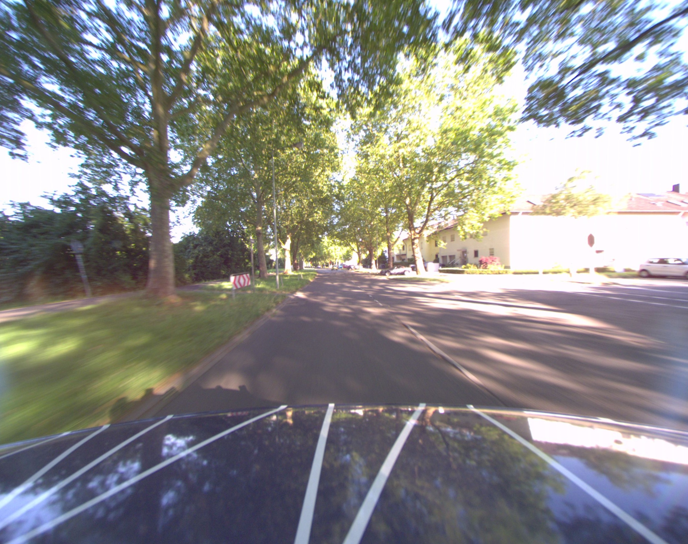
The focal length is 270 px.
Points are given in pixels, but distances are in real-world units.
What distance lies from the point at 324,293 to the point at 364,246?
4581cm

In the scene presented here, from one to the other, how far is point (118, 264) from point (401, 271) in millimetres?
27586

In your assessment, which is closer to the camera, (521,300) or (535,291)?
(521,300)

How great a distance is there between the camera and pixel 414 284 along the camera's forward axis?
66.8ft

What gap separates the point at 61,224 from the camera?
44.2 ft

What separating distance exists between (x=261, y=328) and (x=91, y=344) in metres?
3.57

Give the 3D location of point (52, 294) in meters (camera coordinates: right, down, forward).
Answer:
(-13.94, 1.09, 12.20)

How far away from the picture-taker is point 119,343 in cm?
517

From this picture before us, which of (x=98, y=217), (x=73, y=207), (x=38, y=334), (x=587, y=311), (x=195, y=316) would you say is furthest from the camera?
(x=73, y=207)

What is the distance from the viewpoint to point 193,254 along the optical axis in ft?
86.9

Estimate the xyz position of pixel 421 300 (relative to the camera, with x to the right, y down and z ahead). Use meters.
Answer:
(3.35, 1.26, 11.88)

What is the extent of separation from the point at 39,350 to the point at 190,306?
4.89 metres

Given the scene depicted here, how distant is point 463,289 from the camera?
15.9 m

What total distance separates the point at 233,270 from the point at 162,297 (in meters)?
23.3

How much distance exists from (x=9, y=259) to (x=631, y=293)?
99.1 feet

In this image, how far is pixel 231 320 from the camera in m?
7.34

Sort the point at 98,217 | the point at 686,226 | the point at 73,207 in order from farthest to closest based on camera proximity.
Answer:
the point at 686,226
the point at 73,207
the point at 98,217

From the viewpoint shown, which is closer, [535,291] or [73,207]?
[535,291]

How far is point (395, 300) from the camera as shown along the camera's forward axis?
12238 mm

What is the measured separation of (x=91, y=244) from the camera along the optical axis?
1296 centimetres

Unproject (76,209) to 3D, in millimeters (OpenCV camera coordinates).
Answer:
(-15910, -3679, 15199)

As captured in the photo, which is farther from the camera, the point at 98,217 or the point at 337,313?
the point at 98,217

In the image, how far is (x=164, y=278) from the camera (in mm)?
9575
